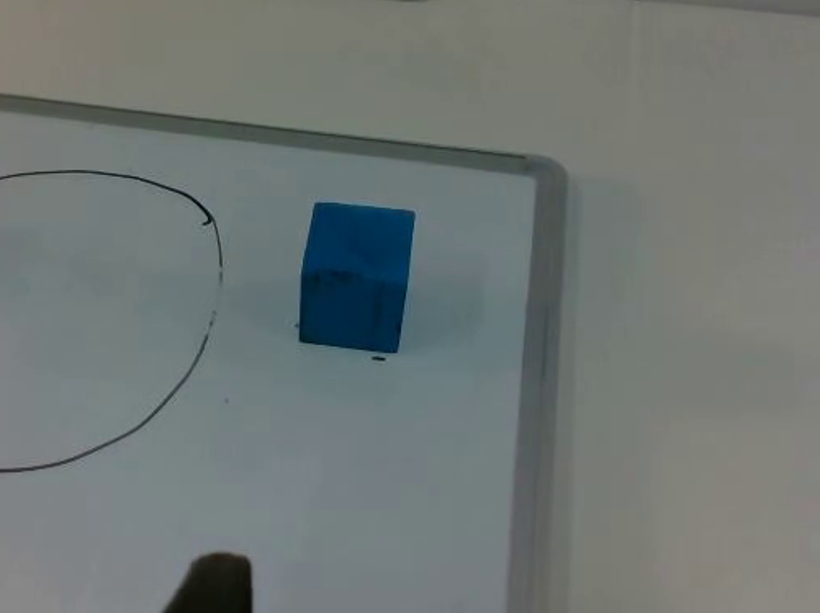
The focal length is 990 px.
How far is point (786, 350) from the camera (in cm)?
48.8
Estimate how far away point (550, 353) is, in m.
0.484
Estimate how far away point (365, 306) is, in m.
0.460
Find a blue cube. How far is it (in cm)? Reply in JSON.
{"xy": [357, 277], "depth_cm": 44.7}
